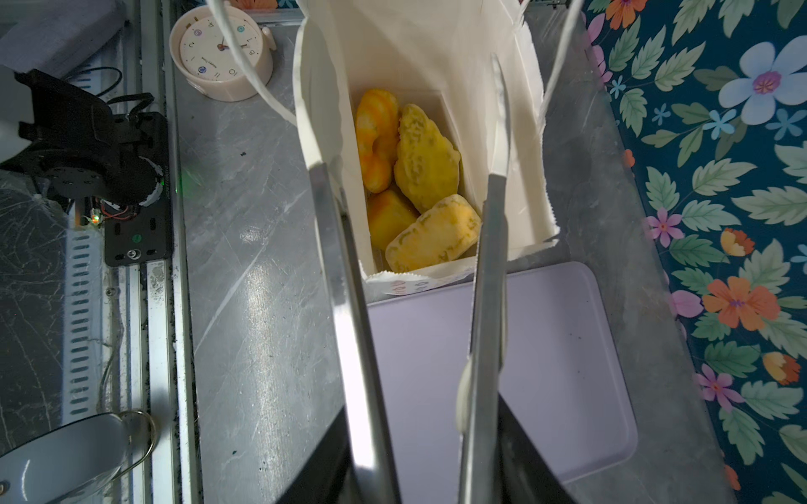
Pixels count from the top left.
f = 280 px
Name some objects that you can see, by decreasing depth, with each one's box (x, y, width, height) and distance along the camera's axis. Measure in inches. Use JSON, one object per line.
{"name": "light purple tray", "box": [369, 262, 269, 242], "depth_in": 16.3}
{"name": "beige kitchen timer", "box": [169, 2, 107, 100], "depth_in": 16.1}
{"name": "yellow bread toy", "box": [367, 188, 52, 63], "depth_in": 13.2}
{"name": "yellow bread toy", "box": [394, 104, 67, 109], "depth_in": 13.0}
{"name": "yellow bread toy", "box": [355, 89, 44, 104], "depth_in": 11.6}
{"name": "yellow bread toy", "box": [385, 194, 96, 79], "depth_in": 11.6}

